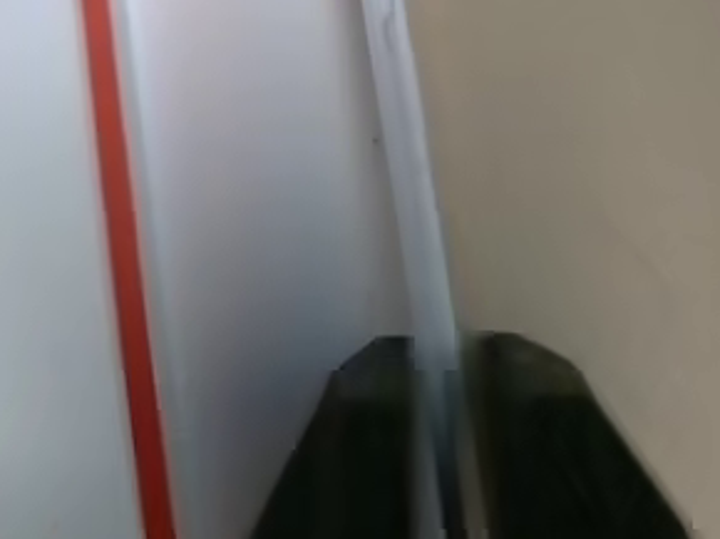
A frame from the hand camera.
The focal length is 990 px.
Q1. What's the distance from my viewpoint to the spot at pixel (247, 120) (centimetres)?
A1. About 13.9 cm.

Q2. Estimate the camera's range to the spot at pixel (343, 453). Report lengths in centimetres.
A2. About 9.3 cm.

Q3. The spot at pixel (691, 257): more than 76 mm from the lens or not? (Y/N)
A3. Y.

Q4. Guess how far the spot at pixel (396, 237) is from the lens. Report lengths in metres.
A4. About 0.134 m.

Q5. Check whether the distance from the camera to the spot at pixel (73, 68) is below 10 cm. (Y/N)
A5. N.

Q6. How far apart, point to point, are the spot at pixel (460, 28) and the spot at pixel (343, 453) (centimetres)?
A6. About 7.1 cm.

